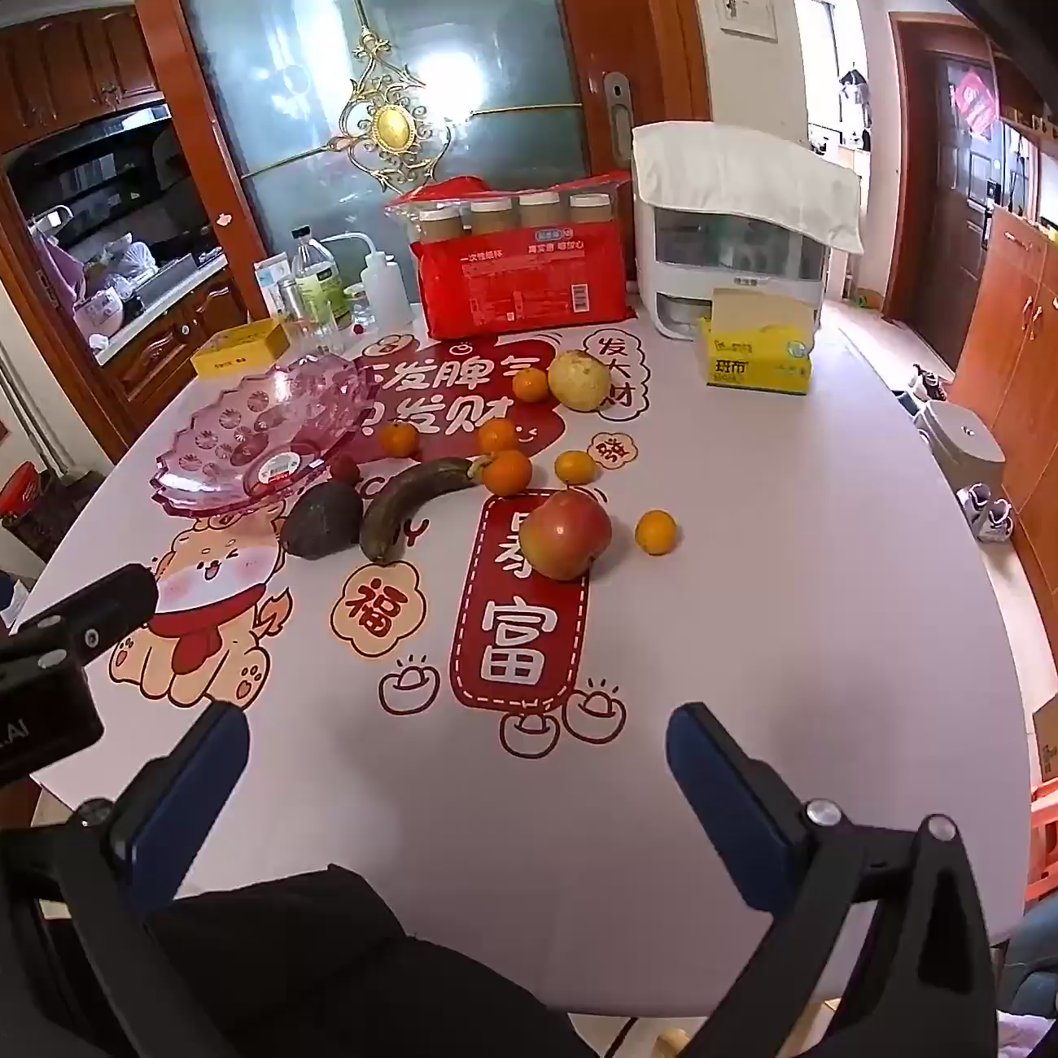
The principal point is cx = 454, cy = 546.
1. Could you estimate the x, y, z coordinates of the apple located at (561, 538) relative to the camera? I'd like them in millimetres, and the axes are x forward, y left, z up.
(346, -73, 16)
